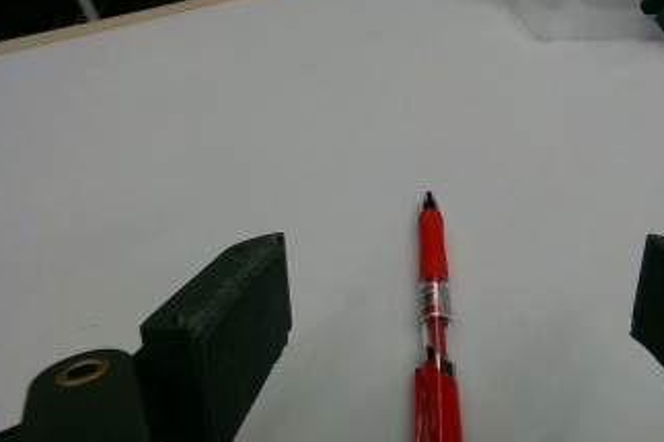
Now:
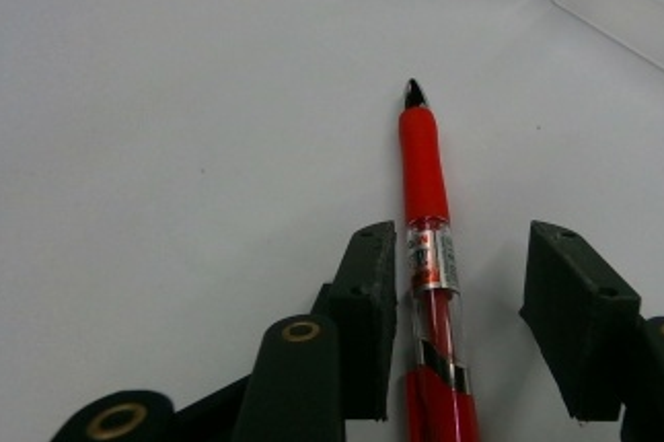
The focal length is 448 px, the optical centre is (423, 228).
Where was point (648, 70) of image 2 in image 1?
[588, 195]
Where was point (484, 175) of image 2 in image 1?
[473, 254]
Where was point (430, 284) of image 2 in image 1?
[435, 313]
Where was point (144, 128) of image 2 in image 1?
[247, 210]
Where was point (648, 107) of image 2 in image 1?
[587, 218]
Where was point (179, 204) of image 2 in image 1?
hidden
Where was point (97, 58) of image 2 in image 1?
[216, 165]
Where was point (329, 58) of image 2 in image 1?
[373, 174]
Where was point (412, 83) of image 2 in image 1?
[428, 194]
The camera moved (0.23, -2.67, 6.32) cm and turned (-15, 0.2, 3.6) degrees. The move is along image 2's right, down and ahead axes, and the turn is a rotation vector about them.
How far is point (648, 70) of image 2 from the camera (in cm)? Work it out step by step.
Same point in image 1: (588, 195)
Lens distortion: small
With the camera's turn undone = (588, 195) rotated by (15, -0.2, -3.6) degrees = (590, 61)
Parallax in x = 590 − 648 = -58 px
Pixels from centre = 590 − 423 = 167 px
Depth = (focal length × move right − pixels from centre × move ahead) / parallax = (448 × 0.23 − 167 × 6.32) / (-58) = (103.04 − 1055.44) / (-58) = -952.4 / (-58) = 16.4 cm
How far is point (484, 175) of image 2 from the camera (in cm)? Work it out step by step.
Same point in image 1: (473, 254)
Lens distortion: small
With the camera's turn undone = (473, 254) rotated by (15, -0.2, -3.6) degrees = (470, 132)
Parallax in y = 132 − 175 = -43 px
Pixels from centre = 132 − 228 = -96 px
Depth = (focal length × move down − pixels from centre × move ahead) / parallax = (448 × (-2.67) − (-96) × 6.32) / (-43) = (-1196.16 − (-606.72)) / (-43) = -589.44 / (-43) = 13.7 cm
